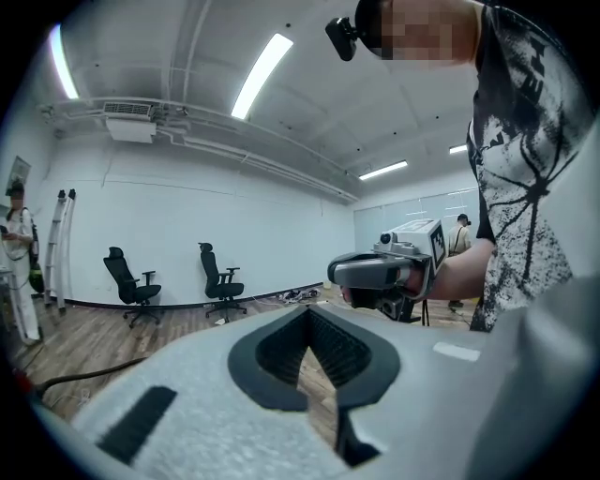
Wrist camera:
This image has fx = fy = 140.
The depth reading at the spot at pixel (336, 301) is 2.61 m.
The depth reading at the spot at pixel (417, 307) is 1.87 m.
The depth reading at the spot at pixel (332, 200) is 4.43 m.
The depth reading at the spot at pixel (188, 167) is 2.02 m.
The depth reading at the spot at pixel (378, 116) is 2.18 m.
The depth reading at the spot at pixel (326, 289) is 3.48 m.
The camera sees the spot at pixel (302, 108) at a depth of 2.18 m.
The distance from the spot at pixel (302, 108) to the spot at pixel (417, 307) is 4.21 m.
